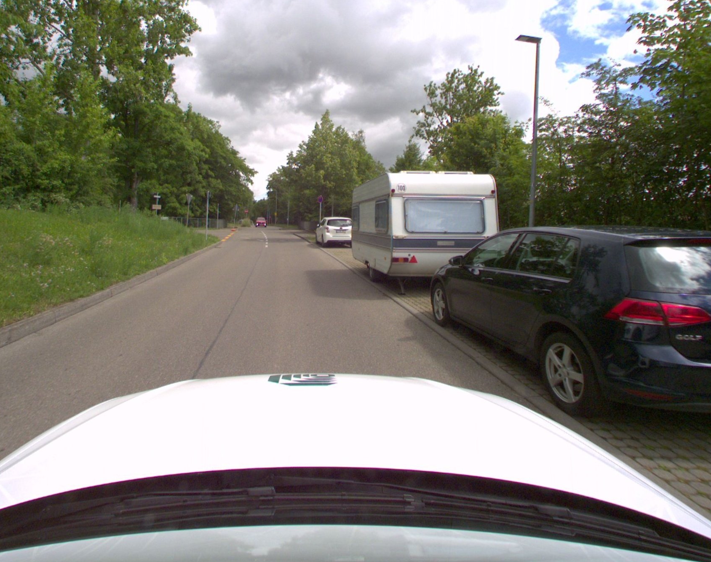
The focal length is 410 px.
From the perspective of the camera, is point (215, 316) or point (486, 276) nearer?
point (486, 276)

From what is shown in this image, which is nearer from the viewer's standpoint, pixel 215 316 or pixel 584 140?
pixel 215 316

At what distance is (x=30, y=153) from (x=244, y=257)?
893 centimetres

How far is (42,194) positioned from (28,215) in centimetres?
297

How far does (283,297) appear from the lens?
8.18 meters

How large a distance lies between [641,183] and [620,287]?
6.77 metres

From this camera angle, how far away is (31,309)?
5462 millimetres

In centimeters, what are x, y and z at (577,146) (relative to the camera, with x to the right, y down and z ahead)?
(482, -300, 957)

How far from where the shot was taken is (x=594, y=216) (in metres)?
10.5

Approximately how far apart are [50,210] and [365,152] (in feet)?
134

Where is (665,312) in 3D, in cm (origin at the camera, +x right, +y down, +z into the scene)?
(202, 17, 313)

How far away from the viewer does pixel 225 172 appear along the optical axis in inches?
1819

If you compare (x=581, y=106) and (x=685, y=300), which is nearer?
(x=685, y=300)

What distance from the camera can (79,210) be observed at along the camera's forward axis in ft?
47.2

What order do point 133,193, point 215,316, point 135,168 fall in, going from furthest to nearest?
point 133,193 → point 135,168 → point 215,316

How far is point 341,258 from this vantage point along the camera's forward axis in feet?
51.5

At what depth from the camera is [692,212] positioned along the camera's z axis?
826cm

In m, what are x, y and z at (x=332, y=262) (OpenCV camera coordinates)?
(-0.93, -0.66, 14.50)

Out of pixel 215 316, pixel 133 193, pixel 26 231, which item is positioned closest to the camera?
pixel 215 316

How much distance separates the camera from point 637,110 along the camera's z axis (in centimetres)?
882

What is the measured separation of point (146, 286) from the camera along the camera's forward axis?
8.88m

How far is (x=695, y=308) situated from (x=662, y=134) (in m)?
7.93

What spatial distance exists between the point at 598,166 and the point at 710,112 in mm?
2939
